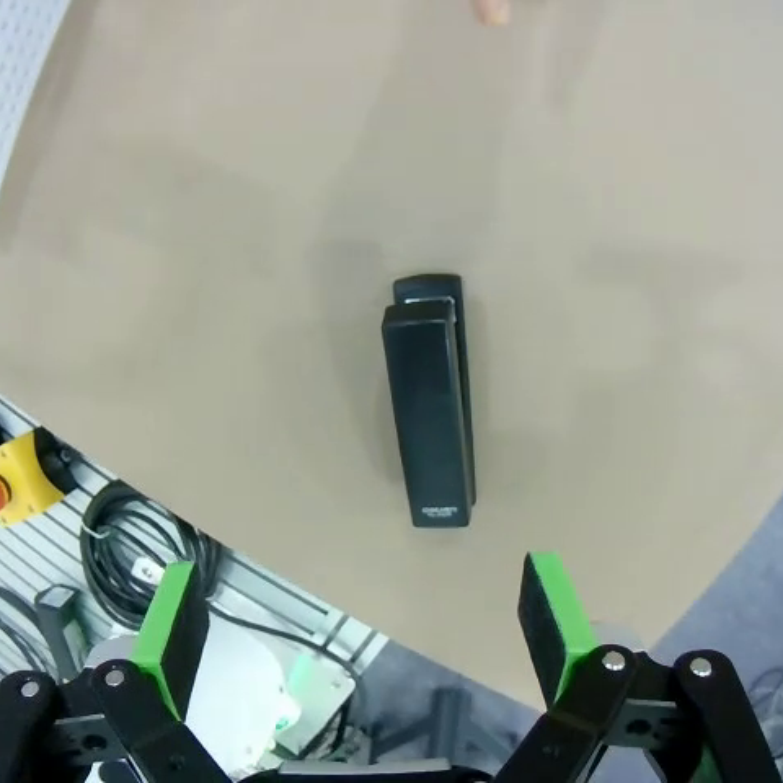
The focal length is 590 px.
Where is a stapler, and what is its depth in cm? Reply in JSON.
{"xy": [431, 400], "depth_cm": 25.1}
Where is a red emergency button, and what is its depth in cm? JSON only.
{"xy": [8, 473], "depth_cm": 48.6}
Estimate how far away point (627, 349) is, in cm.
26.9
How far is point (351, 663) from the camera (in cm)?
52.7
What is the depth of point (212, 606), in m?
0.505
